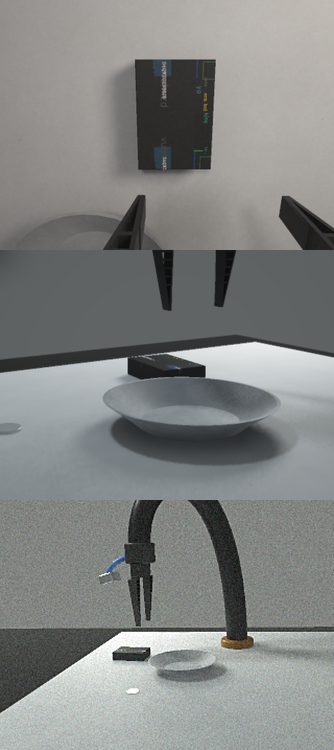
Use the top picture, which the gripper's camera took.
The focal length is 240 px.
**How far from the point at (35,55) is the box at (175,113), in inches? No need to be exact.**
Approx. 5 inches.

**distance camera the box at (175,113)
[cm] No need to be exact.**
Approx. 18 centimetres.

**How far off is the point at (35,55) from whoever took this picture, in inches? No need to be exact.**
Approx. 7 inches.

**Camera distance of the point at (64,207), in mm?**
Approx. 217 millimetres.

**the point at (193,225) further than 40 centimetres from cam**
No.

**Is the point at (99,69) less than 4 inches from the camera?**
No.

